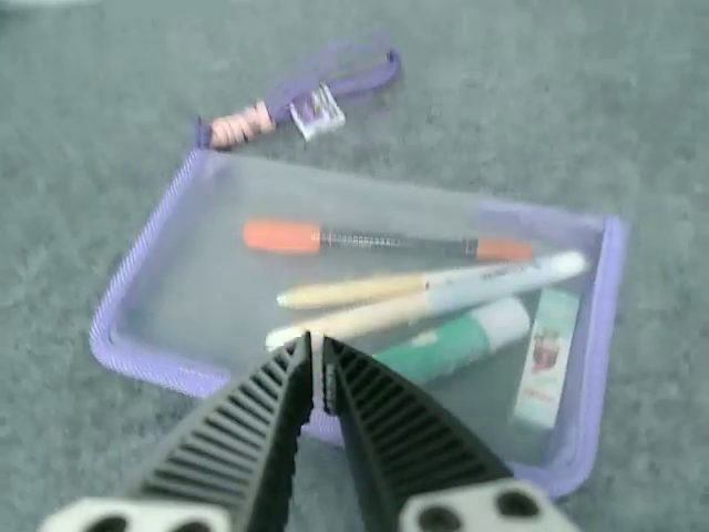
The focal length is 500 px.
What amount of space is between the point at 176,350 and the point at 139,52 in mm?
237

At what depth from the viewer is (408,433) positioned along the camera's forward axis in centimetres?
9.5

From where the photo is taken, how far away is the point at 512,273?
0.225 m

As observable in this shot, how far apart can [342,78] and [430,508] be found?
0.306 m

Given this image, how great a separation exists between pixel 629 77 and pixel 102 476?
0.368 metres

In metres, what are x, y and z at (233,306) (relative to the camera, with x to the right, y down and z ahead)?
(-0.058, 0.020, 0.244)

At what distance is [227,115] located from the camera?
12.48 inches

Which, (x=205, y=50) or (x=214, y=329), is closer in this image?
(x=214, y=329)

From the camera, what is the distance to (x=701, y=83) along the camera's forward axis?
0.317m

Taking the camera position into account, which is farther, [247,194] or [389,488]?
[247,194]

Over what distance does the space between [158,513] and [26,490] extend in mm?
178

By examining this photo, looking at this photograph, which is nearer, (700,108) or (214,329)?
(214,329)

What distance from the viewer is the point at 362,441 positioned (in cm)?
9.3

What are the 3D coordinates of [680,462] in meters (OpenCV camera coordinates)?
(0.131, 0.078, 0.199)

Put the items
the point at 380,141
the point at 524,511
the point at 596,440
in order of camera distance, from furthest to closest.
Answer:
1. the point at 380,141
2. the point at 596,440
3. the point at 524,511

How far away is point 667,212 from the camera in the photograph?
0.264 m

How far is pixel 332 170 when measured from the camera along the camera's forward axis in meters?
0.290

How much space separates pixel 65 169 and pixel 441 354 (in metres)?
0.244

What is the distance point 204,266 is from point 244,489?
0.191 m

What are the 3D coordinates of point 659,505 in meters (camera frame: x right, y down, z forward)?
(0.117, 0.092, 0.191)

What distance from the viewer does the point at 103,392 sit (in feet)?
0.732

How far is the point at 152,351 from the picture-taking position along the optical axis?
23.3cm

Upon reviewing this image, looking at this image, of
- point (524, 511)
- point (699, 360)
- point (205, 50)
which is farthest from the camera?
point (205, 50)
